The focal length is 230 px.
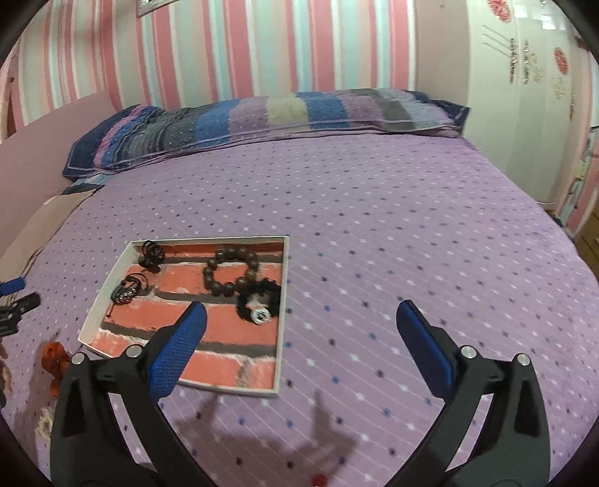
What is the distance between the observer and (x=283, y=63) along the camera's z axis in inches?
46.03

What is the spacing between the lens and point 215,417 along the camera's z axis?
19.2 centimetres

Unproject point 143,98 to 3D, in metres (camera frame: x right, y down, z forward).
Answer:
(-1.153, -1.038, 1.194)

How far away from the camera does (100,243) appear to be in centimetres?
45.4

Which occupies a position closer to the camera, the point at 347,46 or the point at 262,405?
the point at 262,405

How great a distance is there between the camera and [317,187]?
55.2cm

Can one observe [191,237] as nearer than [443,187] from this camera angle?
Yes

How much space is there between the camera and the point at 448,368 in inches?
2.27

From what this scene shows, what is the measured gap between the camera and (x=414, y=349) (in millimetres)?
85

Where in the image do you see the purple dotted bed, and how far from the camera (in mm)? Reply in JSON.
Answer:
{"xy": [374, 232], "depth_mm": 415}

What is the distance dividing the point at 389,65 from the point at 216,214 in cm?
151.5

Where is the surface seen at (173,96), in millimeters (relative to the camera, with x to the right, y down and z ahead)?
(-886, -1002, 1235)

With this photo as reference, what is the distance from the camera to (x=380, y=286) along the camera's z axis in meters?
0.33

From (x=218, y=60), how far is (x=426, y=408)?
178.1cm

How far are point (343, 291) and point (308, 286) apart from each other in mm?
52

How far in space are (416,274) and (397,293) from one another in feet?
0.18

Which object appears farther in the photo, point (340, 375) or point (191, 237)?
point (191, 237)

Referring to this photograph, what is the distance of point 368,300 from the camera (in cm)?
30.9
